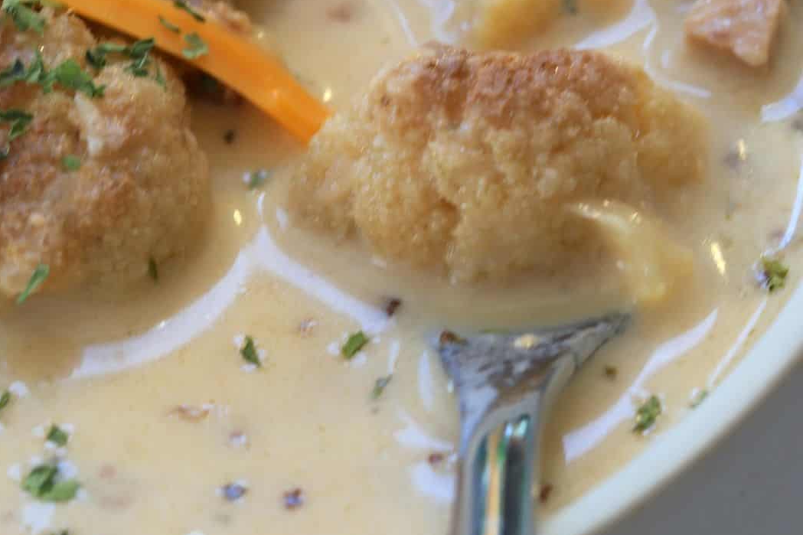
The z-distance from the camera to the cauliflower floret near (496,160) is 20.9 cm.
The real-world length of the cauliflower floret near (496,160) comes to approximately 3.7 cm.
